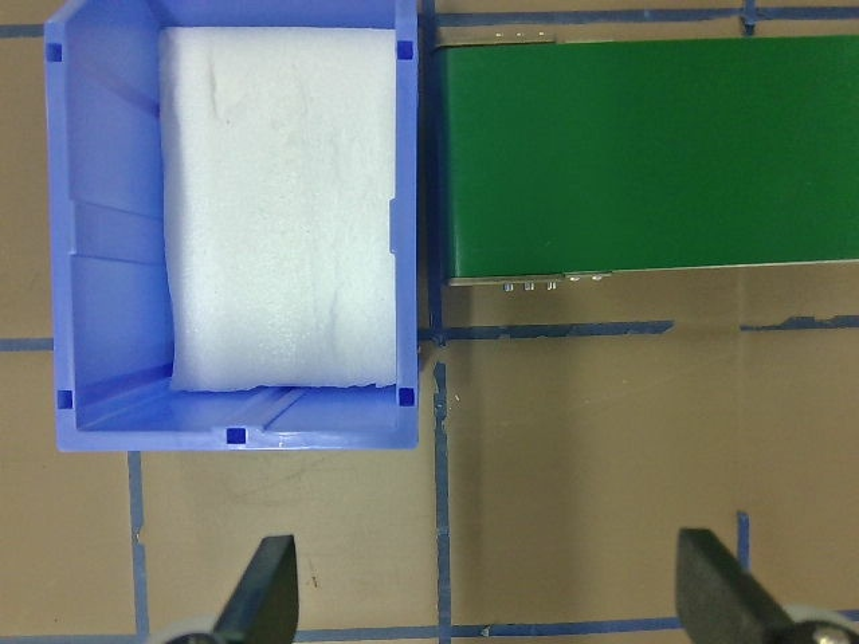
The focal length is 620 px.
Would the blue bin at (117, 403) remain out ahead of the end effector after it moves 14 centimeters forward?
Yes

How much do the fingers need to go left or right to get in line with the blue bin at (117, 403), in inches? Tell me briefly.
Measured left/right from the fingertips, the blue bin at (117, 403) sits 8.3 inches left.

